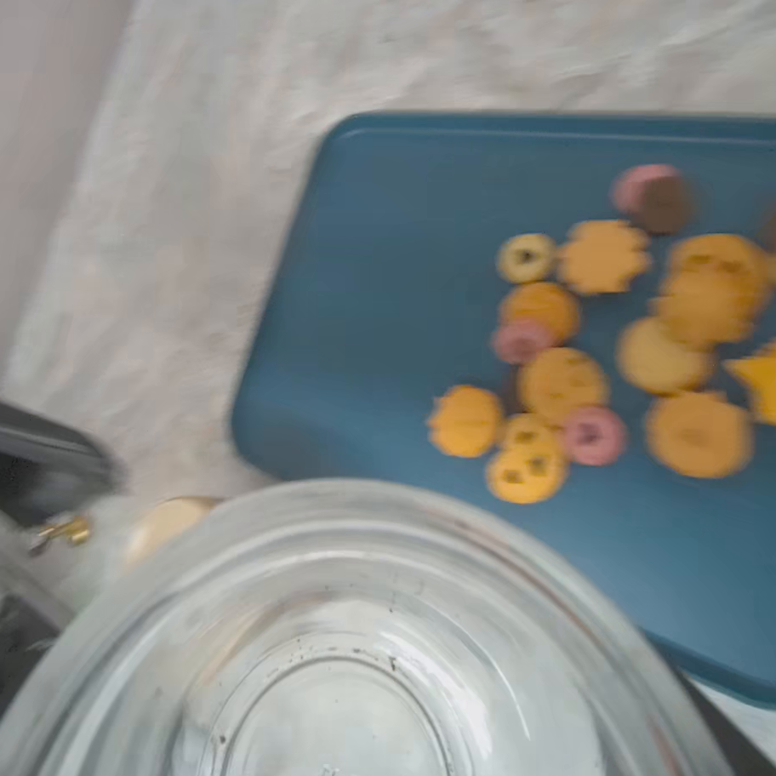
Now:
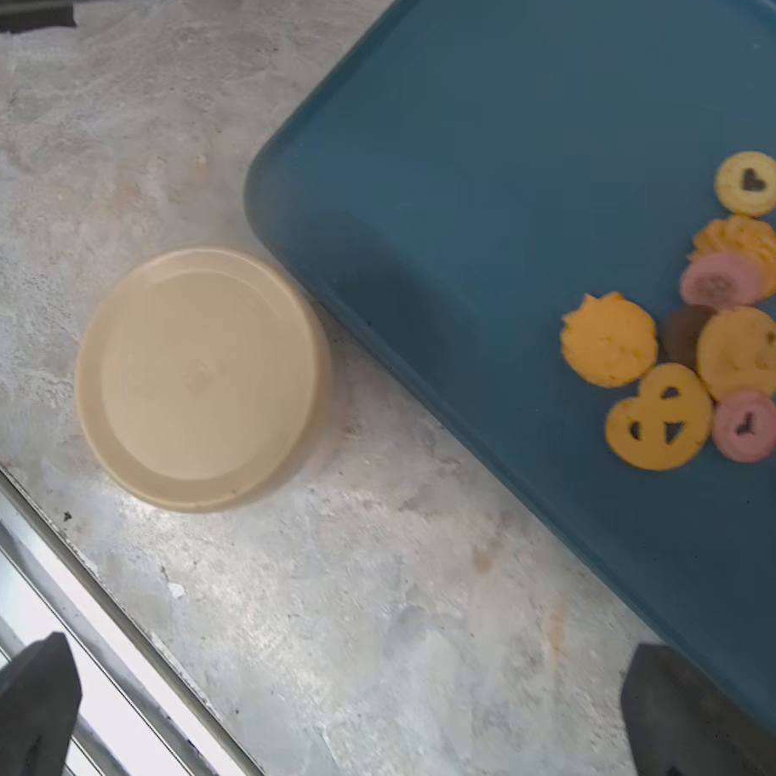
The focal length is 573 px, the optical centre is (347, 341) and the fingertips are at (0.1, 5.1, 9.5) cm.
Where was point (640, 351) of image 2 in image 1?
[485, 420]
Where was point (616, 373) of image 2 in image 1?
[477, 442]
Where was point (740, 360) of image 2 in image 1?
[560, 388]
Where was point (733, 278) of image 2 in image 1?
[525, 337]
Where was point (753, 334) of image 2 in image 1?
[559, 366]
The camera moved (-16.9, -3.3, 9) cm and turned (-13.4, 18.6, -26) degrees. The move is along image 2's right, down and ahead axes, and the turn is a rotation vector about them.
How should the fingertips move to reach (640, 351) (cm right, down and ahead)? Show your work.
Match in image 1: (485, 420)
Lens distortion: small
Corrected for the turn = (485, 420) rotated by (13.4, -18.6, 26) degrees = (284, 298)
Parallax in x = 284 - 640 = -356 px
Pixels from centre = 284 - 347 = -63 px
Depth = (focal length * move right - pixels from centre * move ahead) / parallax = (573 * (-16.9) - (-63) * 9) / (-356) = (-9683.7 - (-567)) / (-356) = -9116.7 / (-356) = 25.6 cm
Right of the camera = (x - centre x) * depth / focal length = (640 - 347) * 25.6 / 573 = 13.1 cm
Down from the camera = (y - centre y) * depth / focal length = (351 - 341) * 25.6 / 573 = 0.4 cm
Offset = (right, down, depth) - fingertips = (13.1, 0.4, 25.6) - (0.1, 5.1, 9.5) = (13.0, -4.7, 16.1) cm
Would closing now pinch that exact spot? no
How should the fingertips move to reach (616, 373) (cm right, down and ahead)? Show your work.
Match in image 1: (477, 442)
Lens distortion: small
Corrected for the turn = (477, 442) rotated by (13.4, -18.6, 26) degrees = (268, 314)
Parallax in x = 268 - 616 = -348 px
Pixels from centre = 268 - 347 = -79 px
Depth = (focal length * move right - pixels from centre * move ahead) / parallax = (573 * (-16.9) - (-79) * 9) / (-348) = (-9683.7 - (-711)) / (-348) = -8972.7 / (-348) = 25.8 cm
Right of the camera: about 12.2 cm
Down from the camera: about 1.3 cm
Offset = (right, down, depth) - fingertips = (12.2, 1.3, 25.8) - (0.1, 5.1, 9.5) = (12.1, -3.8, 16.3) cm
Would closing now pinch that exact spot? no
